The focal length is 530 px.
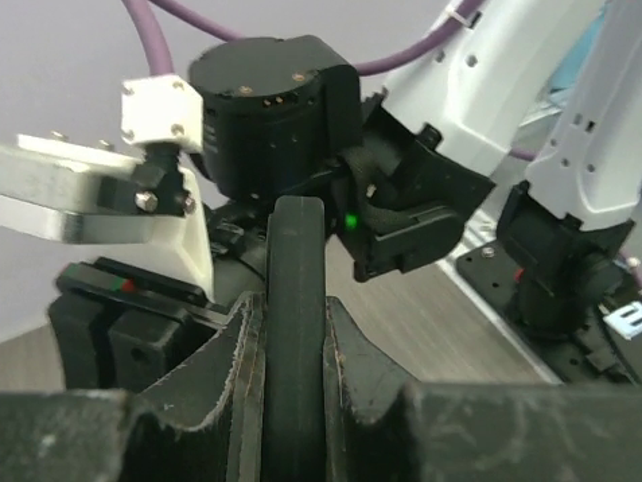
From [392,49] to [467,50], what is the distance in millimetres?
382

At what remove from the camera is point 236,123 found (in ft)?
0.691

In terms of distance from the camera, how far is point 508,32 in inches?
9.62

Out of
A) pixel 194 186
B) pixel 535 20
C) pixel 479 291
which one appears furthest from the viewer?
pixel 479 291

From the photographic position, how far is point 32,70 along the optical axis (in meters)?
0.459

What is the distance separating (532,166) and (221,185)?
0.258 meters

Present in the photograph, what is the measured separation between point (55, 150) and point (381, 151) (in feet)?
0.557

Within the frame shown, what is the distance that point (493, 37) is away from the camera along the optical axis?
247mm

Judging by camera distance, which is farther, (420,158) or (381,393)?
(420,158)

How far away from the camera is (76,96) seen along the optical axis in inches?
19.19

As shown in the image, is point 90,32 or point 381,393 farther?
point 90,32

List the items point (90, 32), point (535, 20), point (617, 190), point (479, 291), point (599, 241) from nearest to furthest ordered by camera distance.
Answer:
point (535, 20), point (617, 190), point (599, 241), point (90, 32), point (479, 291)

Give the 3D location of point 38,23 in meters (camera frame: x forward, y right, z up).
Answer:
(0.440, -0.242, 0.186)

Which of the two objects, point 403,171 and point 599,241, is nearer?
point 403,171

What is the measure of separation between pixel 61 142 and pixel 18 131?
15.14 inches

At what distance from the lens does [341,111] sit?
0.762 feet

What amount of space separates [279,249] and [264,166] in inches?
4.20

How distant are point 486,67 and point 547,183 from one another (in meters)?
0.166

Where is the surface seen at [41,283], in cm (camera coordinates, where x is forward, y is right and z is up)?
(58.5, -31.7, -4.8)

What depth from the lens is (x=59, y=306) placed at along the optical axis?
0.190 m

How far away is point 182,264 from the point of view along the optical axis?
182 mm

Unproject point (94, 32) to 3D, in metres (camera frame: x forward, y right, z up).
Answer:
(0.464, -0.203, 0.186)

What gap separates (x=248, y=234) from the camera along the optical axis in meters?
0.239
